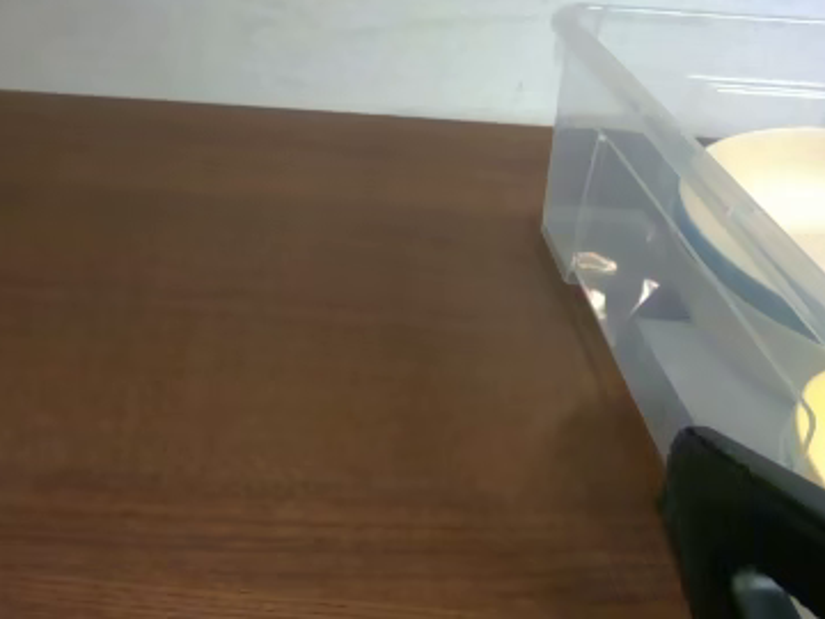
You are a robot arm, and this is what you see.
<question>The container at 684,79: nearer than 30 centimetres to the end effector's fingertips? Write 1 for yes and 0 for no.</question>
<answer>0</answer>
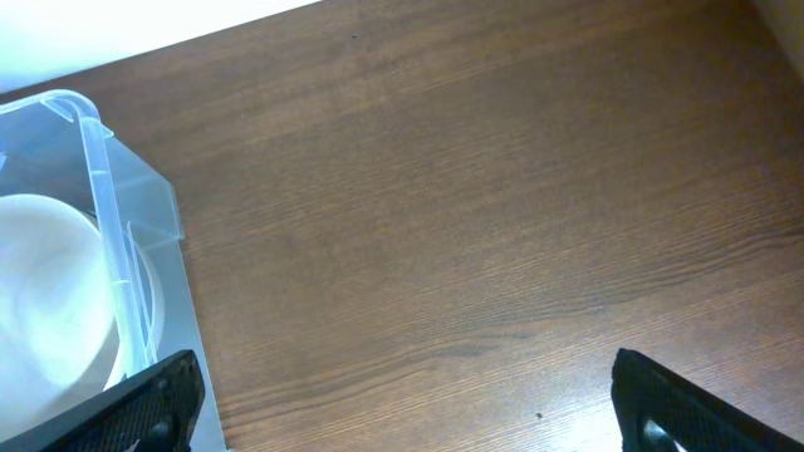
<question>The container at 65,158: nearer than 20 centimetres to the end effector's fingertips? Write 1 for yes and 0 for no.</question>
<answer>0</answer>
